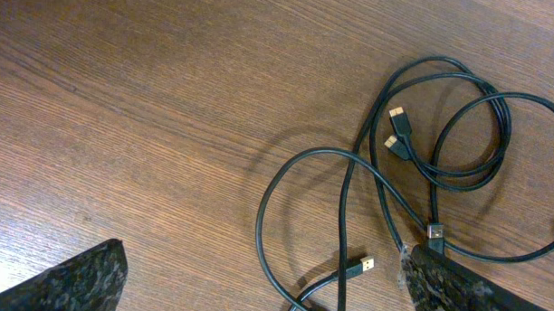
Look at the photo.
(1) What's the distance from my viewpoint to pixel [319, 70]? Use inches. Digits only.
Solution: 12.0
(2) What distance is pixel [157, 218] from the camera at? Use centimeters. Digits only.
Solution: 26.4
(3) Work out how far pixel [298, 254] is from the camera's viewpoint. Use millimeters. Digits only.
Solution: 273
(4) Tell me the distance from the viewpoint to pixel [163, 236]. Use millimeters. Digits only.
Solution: 262
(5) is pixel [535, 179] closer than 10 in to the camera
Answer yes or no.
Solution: No.
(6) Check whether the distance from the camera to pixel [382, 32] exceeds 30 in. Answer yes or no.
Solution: No.
